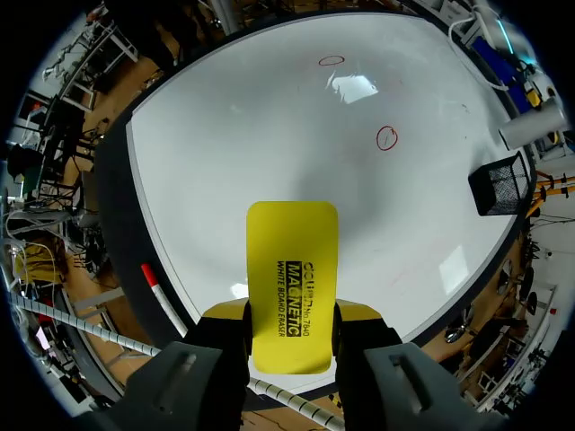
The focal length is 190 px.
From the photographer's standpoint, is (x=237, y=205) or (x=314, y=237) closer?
(x=314, y=237)

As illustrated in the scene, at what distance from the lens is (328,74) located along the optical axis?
212 millimetres

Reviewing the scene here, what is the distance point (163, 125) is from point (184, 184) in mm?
124

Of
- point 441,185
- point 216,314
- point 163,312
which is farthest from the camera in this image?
point 163,312

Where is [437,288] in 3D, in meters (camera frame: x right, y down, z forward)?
(0.211, 0.100, 0.200)

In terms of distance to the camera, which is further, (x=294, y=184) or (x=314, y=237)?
(x=294, y=184)

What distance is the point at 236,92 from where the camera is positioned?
219 mm

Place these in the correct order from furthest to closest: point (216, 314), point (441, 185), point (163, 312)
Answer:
point (163, 312)
point (441, 185)
point (216, 314)

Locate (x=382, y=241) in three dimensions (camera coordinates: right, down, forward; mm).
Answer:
(107, 25, 206)

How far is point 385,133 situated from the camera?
0.207 meters

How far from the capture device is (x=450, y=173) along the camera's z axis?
0.201m

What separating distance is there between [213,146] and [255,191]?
0.087 meters

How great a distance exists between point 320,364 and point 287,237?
7.6 cm

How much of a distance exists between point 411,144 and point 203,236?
30.0 centimetres

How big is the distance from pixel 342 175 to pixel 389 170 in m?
0.063

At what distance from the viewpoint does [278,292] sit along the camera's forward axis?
0.089 meters

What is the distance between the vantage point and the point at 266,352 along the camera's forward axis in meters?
0.086

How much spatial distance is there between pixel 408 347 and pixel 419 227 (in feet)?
0.657

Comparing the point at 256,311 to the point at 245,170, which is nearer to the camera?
the point at 256,311

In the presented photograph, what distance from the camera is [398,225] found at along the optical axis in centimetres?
20.5

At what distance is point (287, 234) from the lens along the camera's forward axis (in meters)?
0.092

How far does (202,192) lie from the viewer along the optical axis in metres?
0.218

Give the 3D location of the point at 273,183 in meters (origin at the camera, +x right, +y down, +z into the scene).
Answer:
(-0.021, -0.041, 0.214)
